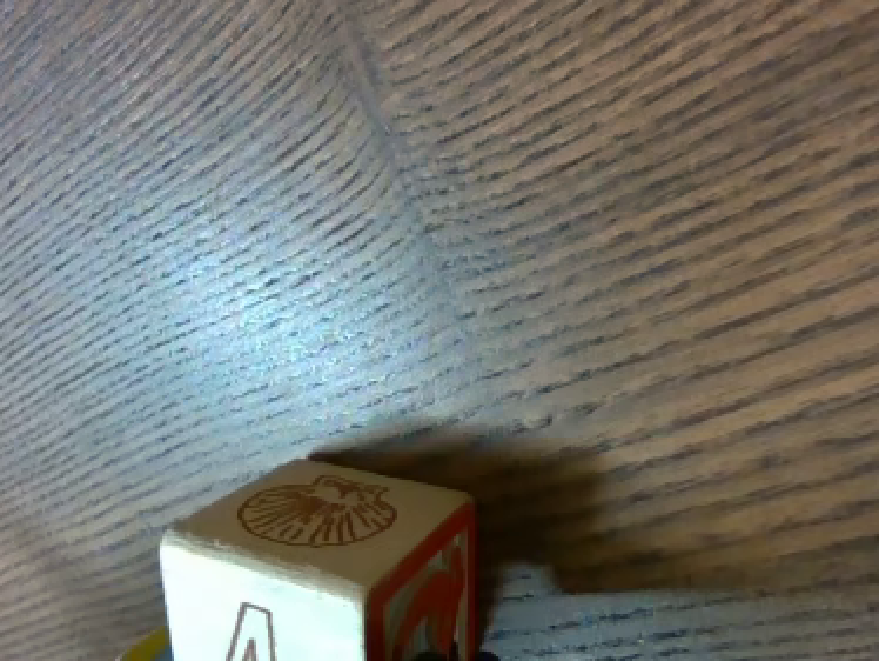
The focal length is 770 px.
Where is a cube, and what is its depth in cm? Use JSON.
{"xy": [320, 563], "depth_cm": 8.7}
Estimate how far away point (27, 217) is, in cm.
13.2
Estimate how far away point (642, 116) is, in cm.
8.4
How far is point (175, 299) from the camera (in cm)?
12.2
